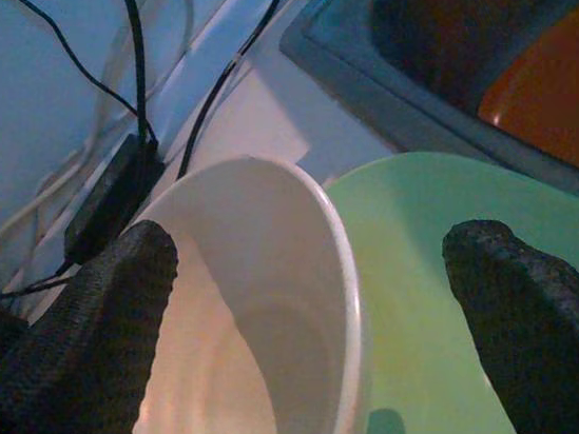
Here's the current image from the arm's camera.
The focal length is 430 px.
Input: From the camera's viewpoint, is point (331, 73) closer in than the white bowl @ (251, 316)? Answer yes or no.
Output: no
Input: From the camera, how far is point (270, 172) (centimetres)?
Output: About 14.8 cm.
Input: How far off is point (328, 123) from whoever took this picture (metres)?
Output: Roughly 0.258 m from the viewpoint.
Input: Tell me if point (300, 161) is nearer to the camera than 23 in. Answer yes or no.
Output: yes
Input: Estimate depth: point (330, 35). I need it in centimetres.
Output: About 30.2 cm from the camera.
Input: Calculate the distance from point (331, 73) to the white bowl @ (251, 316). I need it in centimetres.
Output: roughly 17.0 cm
